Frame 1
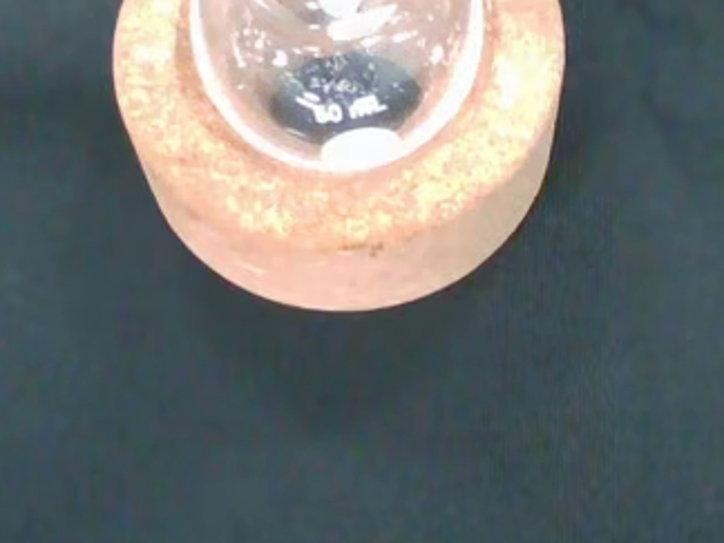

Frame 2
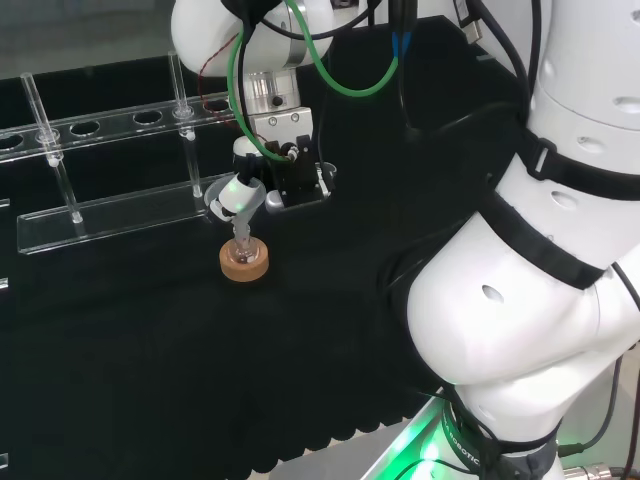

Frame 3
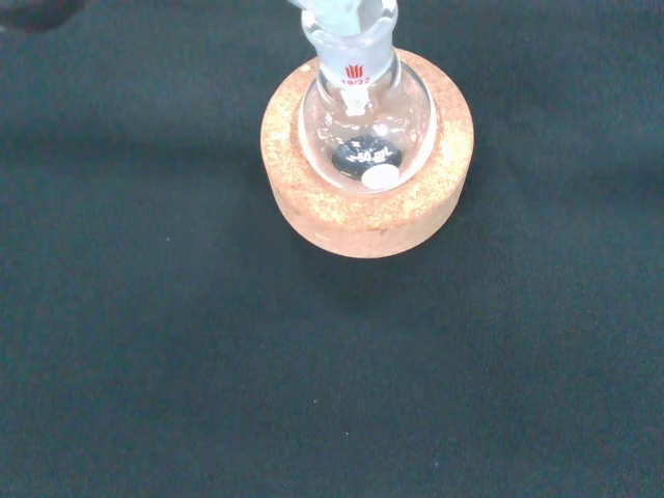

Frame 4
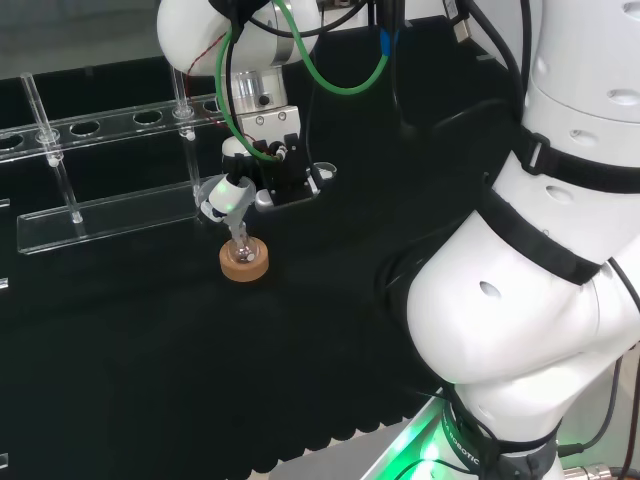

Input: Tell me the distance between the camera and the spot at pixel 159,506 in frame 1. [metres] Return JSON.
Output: {"estimate_m": 0.235}
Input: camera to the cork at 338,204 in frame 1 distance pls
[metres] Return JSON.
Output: {"estimate_m": 0.225}
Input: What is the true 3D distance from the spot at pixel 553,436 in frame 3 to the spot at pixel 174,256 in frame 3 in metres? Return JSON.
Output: {"estimate_m": 0.154}
